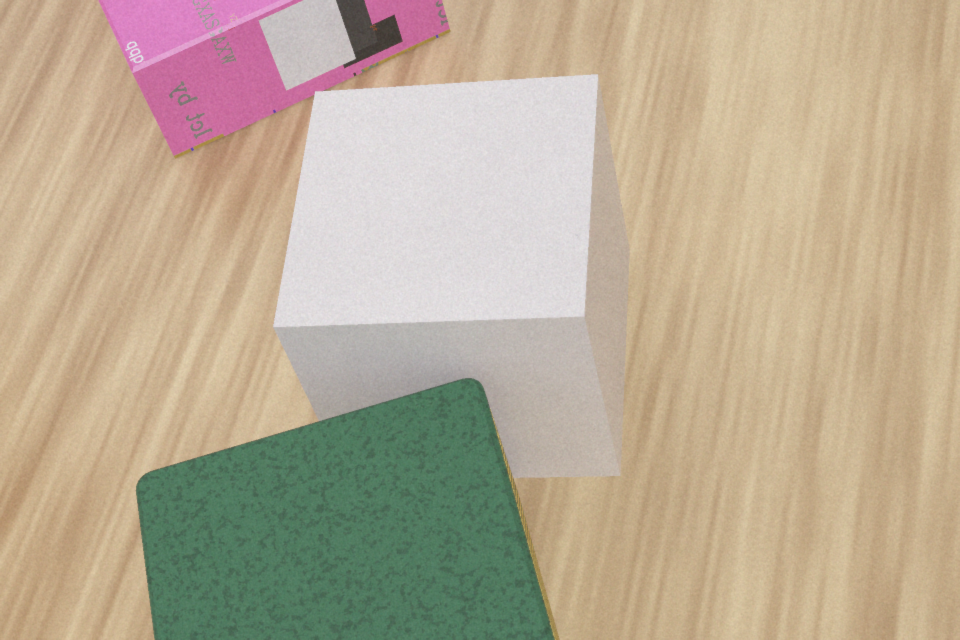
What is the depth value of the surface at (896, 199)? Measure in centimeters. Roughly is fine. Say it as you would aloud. Thirty-five centimetres.
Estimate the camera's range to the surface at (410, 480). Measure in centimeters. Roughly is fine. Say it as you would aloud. Twenty-eight centimetres.
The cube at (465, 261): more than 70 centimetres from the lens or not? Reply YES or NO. NO.
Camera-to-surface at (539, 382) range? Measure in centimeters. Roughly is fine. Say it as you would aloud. Thirty centimetres.
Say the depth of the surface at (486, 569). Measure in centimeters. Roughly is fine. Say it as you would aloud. Twenty-seven centimetres.
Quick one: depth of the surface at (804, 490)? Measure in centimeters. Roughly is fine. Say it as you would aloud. Thirty-one centimetres.
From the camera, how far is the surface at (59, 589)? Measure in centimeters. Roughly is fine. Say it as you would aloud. Thirty-three centimetres.
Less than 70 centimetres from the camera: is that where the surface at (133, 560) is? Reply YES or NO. YES.
